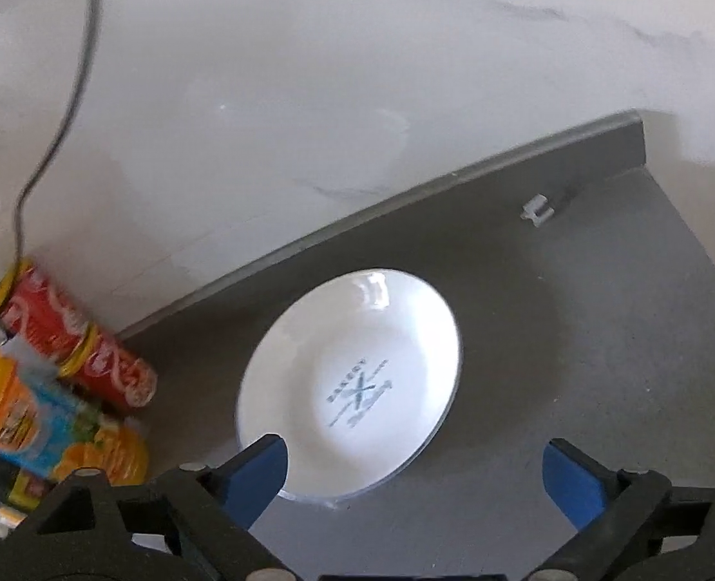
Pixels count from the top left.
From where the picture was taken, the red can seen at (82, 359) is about forty-one centimetres away.
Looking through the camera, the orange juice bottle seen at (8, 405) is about thirty centimetres away.
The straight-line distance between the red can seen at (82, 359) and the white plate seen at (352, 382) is twenty-seven centimetres.
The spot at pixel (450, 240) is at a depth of thirty-eight centimetres.
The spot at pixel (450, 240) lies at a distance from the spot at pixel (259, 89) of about nineteen centimetres.
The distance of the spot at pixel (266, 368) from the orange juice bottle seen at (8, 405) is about twenty-two centimetres.
